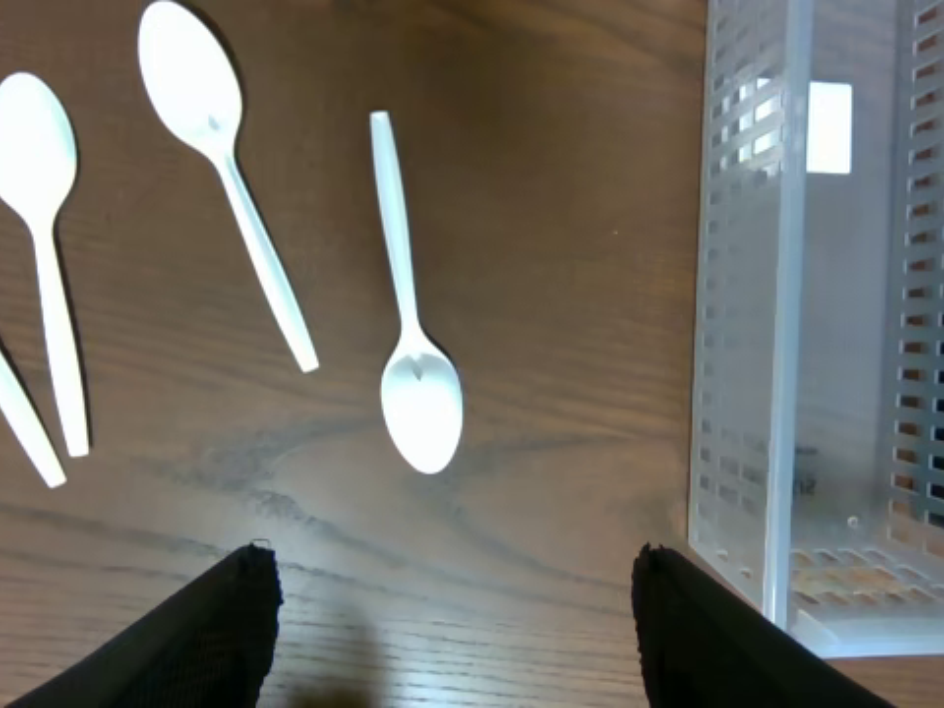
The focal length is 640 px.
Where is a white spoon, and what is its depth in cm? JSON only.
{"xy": [419, 392], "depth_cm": 30.0}
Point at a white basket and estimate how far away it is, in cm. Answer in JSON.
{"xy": [884, 492], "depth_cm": 32.4}
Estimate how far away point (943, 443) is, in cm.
30.1
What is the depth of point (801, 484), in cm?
32.6
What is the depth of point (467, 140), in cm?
30.0
